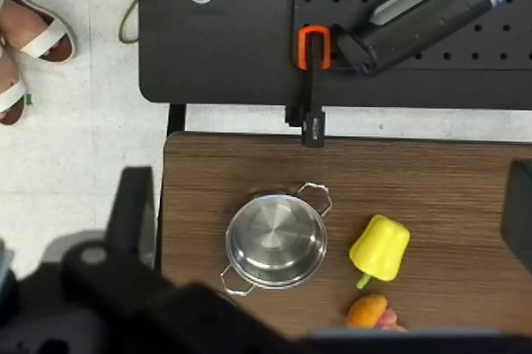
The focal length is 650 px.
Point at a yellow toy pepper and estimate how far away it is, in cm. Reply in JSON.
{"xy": [377, 249], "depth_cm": 64.4}
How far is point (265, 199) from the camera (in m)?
0.662
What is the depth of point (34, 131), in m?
1.430
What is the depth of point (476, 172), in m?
0.665
